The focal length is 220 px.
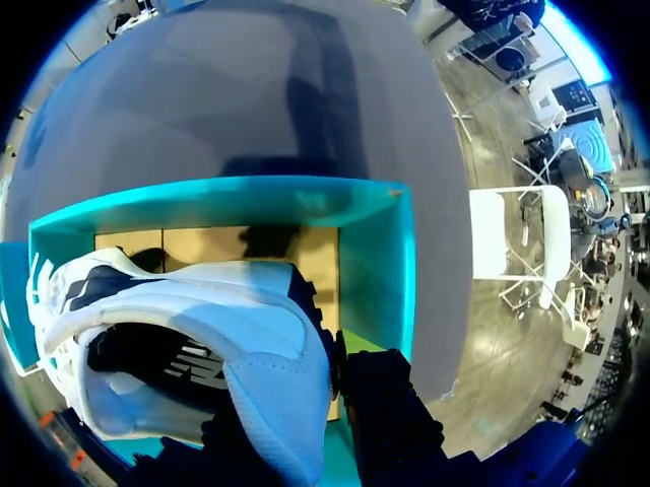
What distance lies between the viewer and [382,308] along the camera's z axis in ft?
0.464

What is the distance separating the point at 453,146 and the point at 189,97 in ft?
1.413

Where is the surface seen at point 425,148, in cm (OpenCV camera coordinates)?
(15.6, -15.4, 27.8)

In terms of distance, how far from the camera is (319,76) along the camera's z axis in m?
0.245

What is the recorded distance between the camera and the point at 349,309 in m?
0.216

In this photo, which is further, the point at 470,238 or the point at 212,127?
the point at 470,238

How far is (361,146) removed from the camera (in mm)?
257

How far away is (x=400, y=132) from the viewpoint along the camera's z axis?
0.270 m

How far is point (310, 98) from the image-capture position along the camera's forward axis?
0.243 metres

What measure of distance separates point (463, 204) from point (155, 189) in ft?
1.264

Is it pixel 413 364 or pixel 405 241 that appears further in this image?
pixel 413 364

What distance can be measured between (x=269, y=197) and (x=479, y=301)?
1.751 metres

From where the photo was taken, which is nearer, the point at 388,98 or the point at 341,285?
the point at 341,285

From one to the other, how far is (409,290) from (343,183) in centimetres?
7.0

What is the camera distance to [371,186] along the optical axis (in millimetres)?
109

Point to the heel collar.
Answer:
[233,345]

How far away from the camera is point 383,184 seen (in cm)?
10.9

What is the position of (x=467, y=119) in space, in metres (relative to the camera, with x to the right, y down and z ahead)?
(1.245, -1.117, 1.286)
